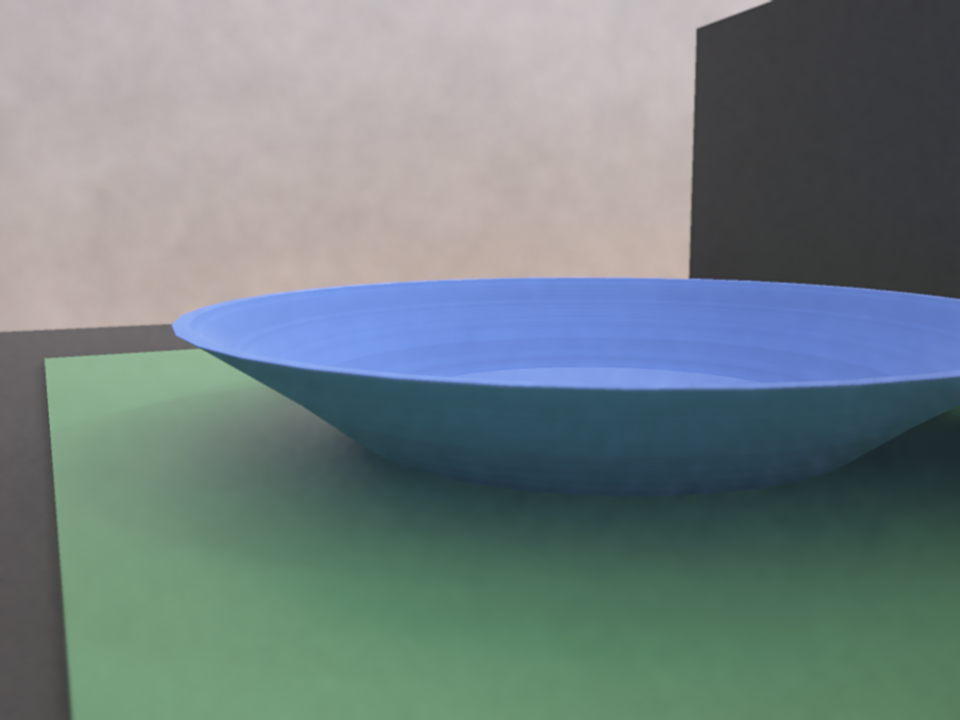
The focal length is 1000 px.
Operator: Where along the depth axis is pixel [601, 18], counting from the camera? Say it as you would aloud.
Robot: Six hundred seventy-eight millimetres.
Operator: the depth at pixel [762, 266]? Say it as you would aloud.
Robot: Three hundred eighty-eight millimetres.
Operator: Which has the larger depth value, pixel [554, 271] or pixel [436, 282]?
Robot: Pixel [554, 271].
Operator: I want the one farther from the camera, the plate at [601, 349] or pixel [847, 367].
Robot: The plate at [601, 349].
